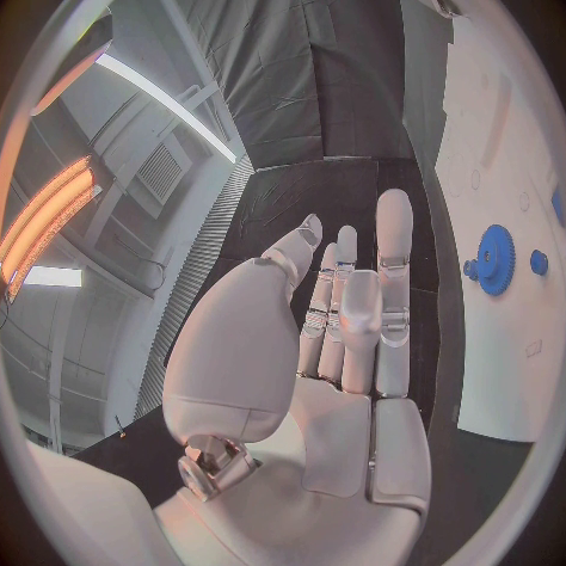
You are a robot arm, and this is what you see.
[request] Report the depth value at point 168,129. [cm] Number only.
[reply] 113.5
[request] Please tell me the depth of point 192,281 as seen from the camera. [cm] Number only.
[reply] 119.8
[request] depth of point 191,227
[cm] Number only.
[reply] 153.5
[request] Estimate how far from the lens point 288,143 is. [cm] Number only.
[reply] 103.7
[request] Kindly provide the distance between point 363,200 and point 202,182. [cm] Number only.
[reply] 178.1
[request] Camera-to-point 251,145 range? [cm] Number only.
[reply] 111.4
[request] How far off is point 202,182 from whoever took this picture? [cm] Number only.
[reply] 168.6
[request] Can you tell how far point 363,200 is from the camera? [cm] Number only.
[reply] 82.0
